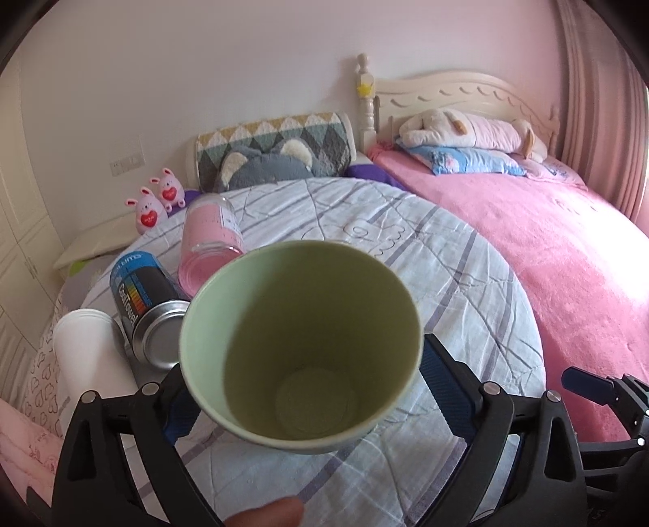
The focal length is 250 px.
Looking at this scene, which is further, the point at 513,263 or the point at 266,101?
the point at 266,101

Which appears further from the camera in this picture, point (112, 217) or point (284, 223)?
point (112, 217)

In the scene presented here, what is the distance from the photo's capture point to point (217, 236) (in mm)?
202

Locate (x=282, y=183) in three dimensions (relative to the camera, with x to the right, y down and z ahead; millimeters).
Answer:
(-69, -158, 454)

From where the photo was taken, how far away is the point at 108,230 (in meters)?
1.072

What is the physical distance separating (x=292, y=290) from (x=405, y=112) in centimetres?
131.6

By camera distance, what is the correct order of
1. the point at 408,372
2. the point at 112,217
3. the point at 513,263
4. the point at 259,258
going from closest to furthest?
the point at 408,372 < the point at 259,258 < the point at 513,263 < the point at 112,217

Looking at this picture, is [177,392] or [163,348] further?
[163,348]

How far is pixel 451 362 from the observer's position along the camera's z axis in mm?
80

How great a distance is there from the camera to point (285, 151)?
0.883 m

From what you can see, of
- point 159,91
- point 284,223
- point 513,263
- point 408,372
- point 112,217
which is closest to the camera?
point 408,372

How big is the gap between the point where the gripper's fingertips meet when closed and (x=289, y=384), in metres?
0.041

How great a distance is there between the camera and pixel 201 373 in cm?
7.2

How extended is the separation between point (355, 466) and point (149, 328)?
0.503 ft

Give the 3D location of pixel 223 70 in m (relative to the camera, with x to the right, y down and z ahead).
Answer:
(-0.450, -0.934, 0.847)

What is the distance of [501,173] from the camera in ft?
2.978

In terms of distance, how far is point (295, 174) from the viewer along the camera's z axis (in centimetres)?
88.3

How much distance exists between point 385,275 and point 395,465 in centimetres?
11.3

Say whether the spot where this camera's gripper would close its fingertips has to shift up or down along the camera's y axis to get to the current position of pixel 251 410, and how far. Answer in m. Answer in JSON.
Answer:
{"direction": "down", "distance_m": 0.031}

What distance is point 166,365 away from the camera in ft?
0.490

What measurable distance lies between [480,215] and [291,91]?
98.2 centimetres

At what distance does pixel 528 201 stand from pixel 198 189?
136.4 cm

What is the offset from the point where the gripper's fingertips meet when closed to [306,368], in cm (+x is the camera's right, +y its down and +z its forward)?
(-0.7, 2.8, 1.4)

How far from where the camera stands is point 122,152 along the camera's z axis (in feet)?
3.160

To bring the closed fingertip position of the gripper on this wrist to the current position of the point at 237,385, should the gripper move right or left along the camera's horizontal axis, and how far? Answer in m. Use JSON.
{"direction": "left", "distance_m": 0.035}

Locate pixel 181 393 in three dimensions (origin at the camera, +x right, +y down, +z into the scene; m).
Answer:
(-0.048, 0.044, 0.070)

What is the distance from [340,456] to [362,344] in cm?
7.3
